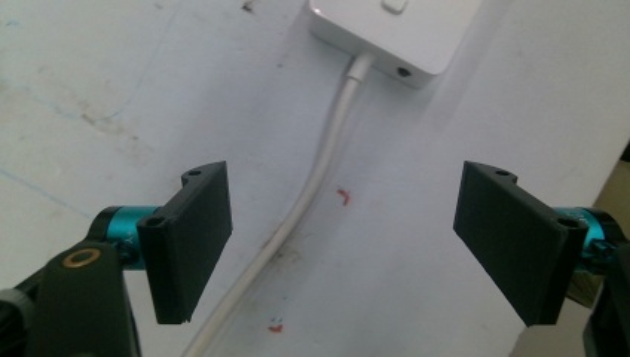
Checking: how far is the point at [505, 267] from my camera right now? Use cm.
Roughly 8.7 cm from the viewpoint.
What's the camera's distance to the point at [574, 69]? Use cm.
Somewhere near 20.6 cm.
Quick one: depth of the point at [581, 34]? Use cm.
About 20.6 cm from the camera.
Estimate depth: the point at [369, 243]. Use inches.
Somewhere near 8.2 in.
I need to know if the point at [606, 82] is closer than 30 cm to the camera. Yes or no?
yes
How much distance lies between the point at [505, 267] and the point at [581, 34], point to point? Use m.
Looks like 0.205 m.
